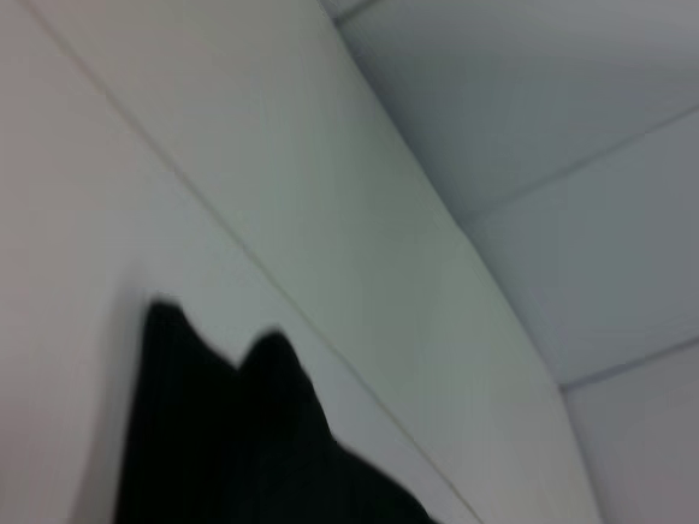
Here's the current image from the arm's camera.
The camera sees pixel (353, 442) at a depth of 0.393 metres.
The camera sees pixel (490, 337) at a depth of 0.896 metres.
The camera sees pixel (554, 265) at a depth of 1.129 metres.
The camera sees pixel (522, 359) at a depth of 1.034 metres.
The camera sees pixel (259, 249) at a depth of 0.398 metres.
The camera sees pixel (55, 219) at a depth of 0.256 metres.
